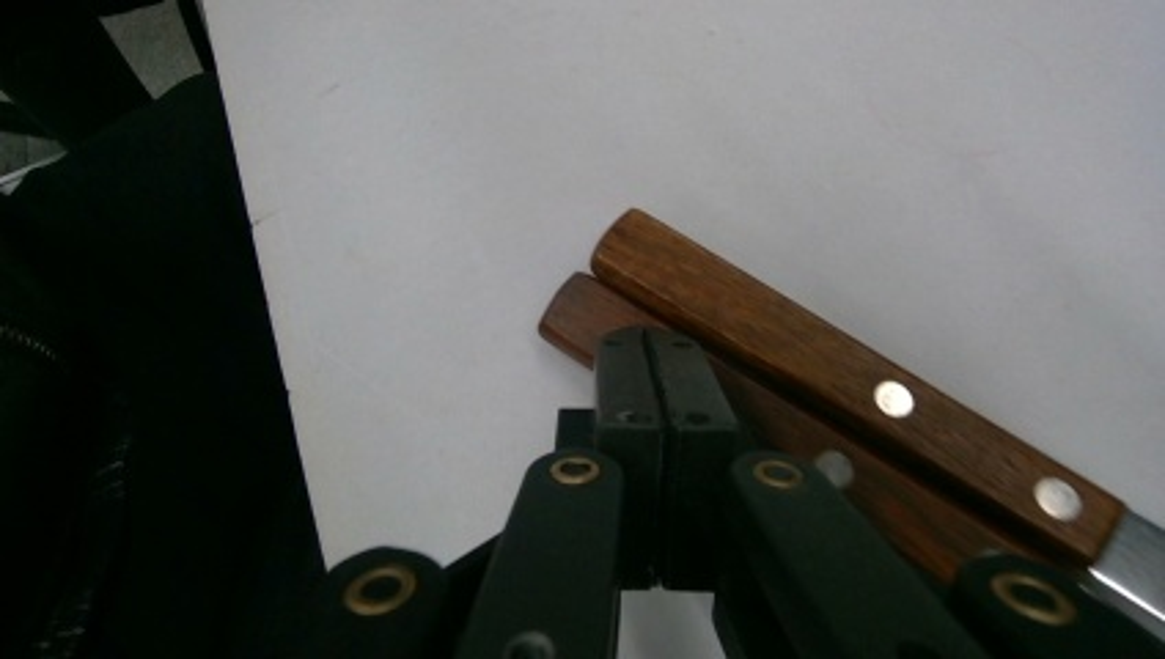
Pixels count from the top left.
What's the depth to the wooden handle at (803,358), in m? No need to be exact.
The wooden handle at (803,358) sits about 0.10m away.
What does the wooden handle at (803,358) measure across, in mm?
Something like 14mm.
